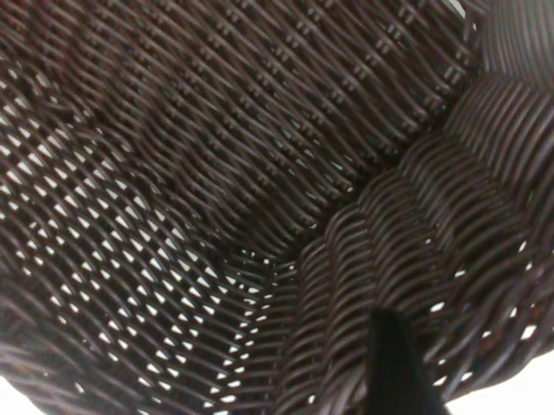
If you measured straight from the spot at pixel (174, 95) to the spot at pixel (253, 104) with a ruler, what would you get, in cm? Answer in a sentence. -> The estimated distance from the spot at pixel (253, 104) to the spot at pixel (174, 95) is 3.4 cm.
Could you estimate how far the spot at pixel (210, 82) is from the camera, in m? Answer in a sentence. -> From the lens, the spot at pixel (210, 82) is about 0.218 m away.
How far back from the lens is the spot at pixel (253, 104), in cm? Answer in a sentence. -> The camera sees the spot at pixel (253, 104) at a depth of 21.6 cm.
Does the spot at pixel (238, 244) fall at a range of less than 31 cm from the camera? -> Yes.
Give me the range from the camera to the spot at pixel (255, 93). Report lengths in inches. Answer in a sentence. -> The distance between the lens and the spot at pixel (255, 93) is 8.5 in.
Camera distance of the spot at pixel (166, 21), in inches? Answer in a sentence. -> The distance between the lens and the spot at pixel (166, 21) is 8.5 in.
